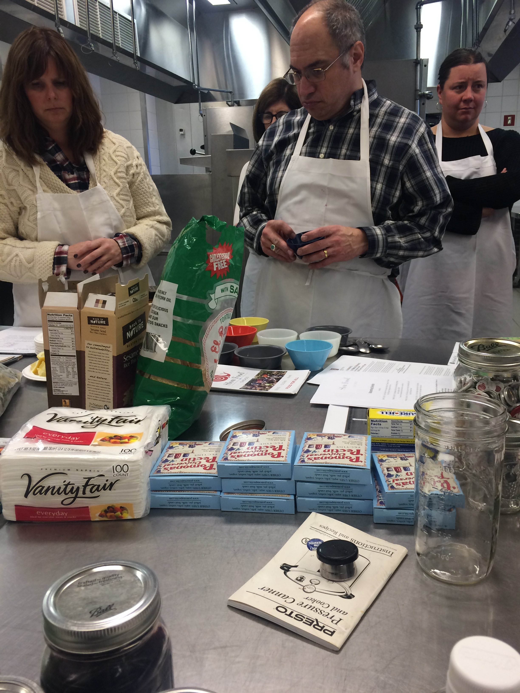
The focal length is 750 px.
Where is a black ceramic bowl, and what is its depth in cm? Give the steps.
Pixel: (260, 356)
Edge pixels: (236, 355), (286, 353)
Size in pixels = sqrt((286 - 236)^2 + (355 - 353)^2) = 50 px
Physical size: about 9.1 cm
Distance from the camera = focal length * physical size / size in pixels = 750 * 9.1 / 50 = 136.5 cm
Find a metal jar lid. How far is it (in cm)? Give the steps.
Pixel: (101, 606)
Edge pixels: (44, 627), (158, 587)
Size in pixels = sqrt((158 - 44)^2 + (627 - 587)^2) = 121 px
Physical size: about 8.7 cm
Distance from the camera = focal length * physical size / size in pixels = 750 * 8.7 / 121 = 53.9 cm
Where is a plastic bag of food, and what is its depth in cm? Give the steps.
Pixel: (190, 320)
Edge pixels: (171, 438), (217, 218)
Size in pixels = sqrt((217 - 171)^2 + (438 - 218)^2) = 225 px
Physical size: about 31.1 cm
Distance from the camera = focal length * physical size / size in pixels = 750 * 31.1 / 225 = 103.7 cm
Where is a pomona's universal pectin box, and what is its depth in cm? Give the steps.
Pixel: (257, 454)
Edge pixels: (218, 459), (293, 451)
Size in pixels = sqrt((293 - 218)^2 + (459 - 451)^2) = 75 px
Physical size: about 8.6 cm
Distance from the camera = focal length * physical size / size in pixels = 750 * 8.6 / 75 = 86.0 cm
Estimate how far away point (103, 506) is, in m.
0.84
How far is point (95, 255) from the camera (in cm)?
166.2
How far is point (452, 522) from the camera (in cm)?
77.3
